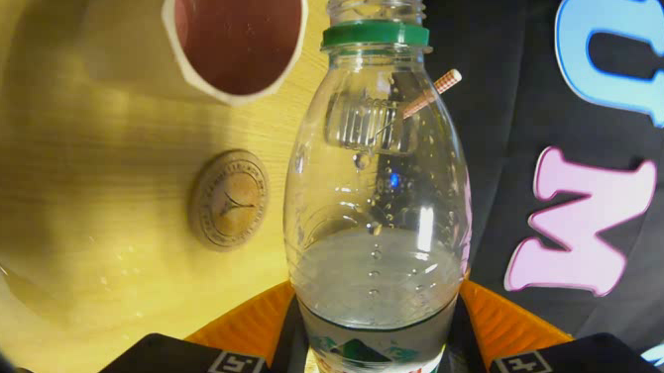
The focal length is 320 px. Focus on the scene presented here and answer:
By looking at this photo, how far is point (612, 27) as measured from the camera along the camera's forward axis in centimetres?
38.8

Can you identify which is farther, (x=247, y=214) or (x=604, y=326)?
(x=604, y=326)

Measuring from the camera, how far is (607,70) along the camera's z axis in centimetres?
42.2

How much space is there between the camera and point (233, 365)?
76 mm

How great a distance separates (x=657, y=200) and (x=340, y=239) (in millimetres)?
744

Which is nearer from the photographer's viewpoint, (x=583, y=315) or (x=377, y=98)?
(x=377, y=98)

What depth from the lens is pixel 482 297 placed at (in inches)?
4.52

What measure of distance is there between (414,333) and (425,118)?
0.081 meters

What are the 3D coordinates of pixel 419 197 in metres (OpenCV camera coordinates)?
(0.024, 0.004, 0.088)

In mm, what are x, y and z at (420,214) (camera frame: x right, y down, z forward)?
(25, 9, 89)

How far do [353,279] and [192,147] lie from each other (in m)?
0.173

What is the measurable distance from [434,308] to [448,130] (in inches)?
2.62

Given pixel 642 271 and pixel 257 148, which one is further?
pixel 642 271

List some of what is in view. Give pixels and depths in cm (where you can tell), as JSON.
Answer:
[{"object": "cream cup", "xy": [233, 15]}, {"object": "clear plastic bottle", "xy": [377, 173]}, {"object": "yellow wooden table", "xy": [67, 104]}, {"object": "round wooden coaster", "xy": [228, 199], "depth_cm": 25.6}, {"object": "striped stick", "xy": [439, 87]}]

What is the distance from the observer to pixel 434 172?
0.088 metres

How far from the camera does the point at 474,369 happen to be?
7.8 centimetres

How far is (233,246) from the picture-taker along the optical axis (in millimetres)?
270

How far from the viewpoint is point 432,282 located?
0.309ft
